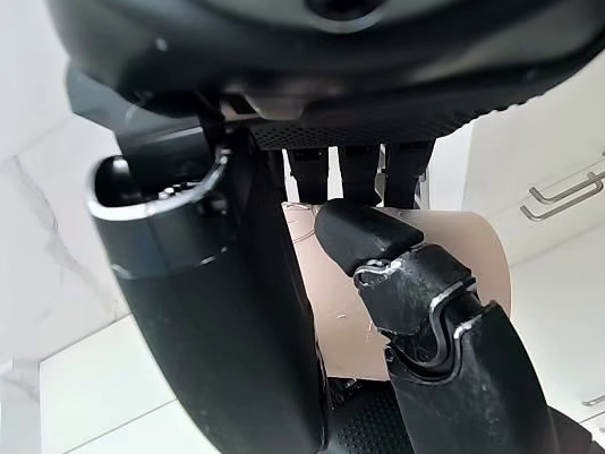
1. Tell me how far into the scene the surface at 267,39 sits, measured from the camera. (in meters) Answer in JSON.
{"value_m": 0.048}
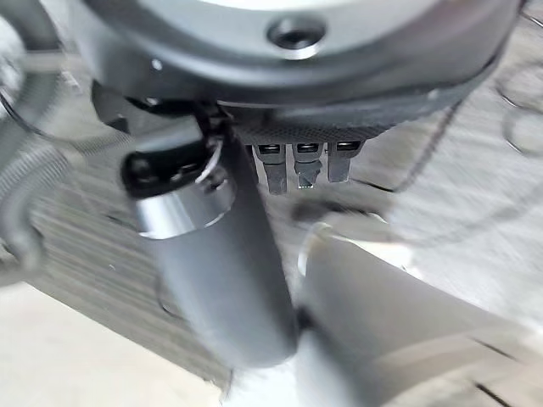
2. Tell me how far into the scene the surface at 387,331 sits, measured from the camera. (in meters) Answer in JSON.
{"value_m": 0.146}
